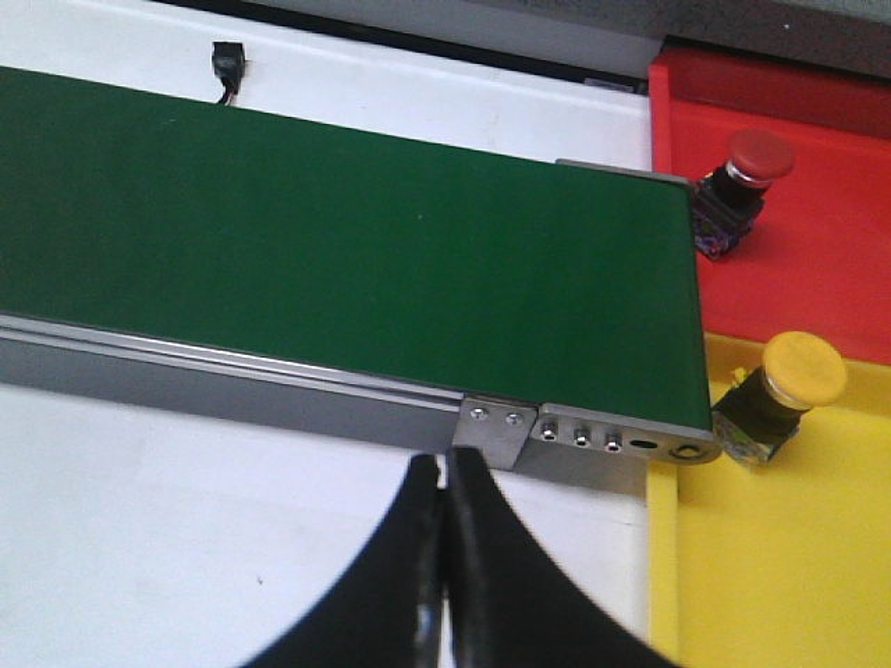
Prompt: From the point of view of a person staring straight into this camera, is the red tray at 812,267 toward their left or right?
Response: left

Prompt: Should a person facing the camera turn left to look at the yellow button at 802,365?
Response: yes

